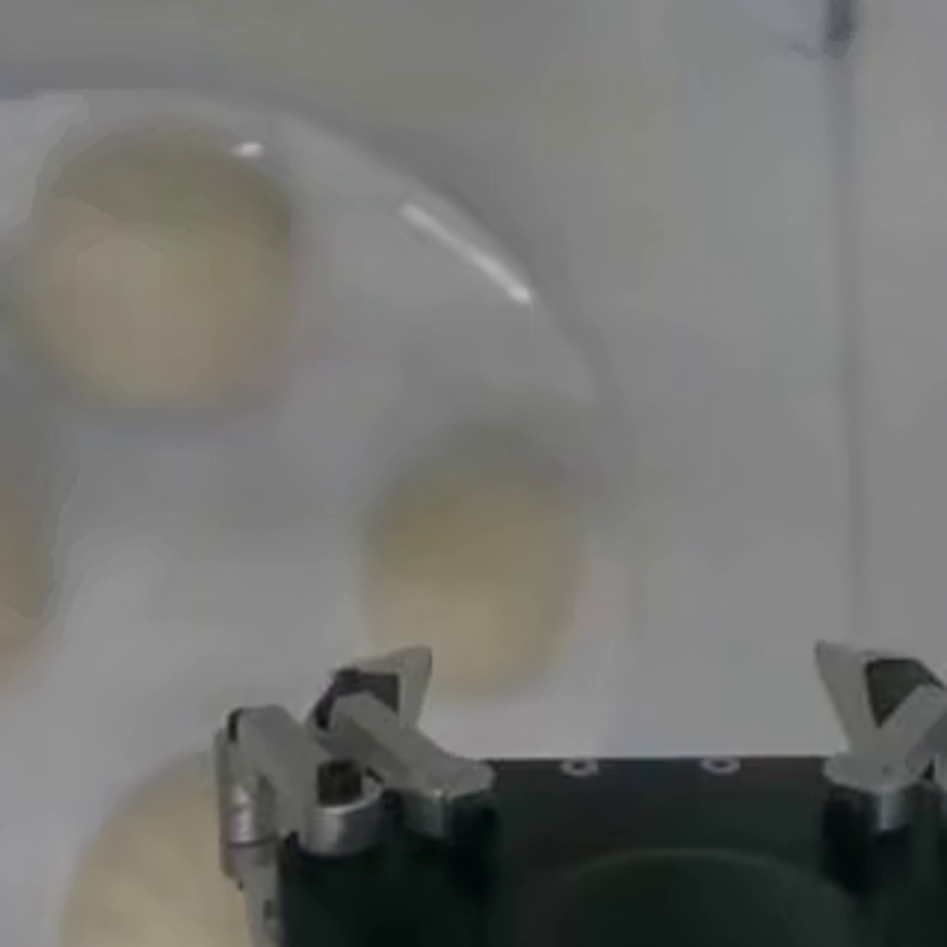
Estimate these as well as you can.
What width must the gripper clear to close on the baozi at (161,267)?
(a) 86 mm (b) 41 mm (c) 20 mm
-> (a)
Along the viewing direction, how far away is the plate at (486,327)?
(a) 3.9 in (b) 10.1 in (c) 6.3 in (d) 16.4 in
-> (d)
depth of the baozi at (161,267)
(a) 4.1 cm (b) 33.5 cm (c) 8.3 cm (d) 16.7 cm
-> (b)
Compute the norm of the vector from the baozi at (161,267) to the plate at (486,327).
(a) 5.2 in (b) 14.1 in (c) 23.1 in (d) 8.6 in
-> (a)
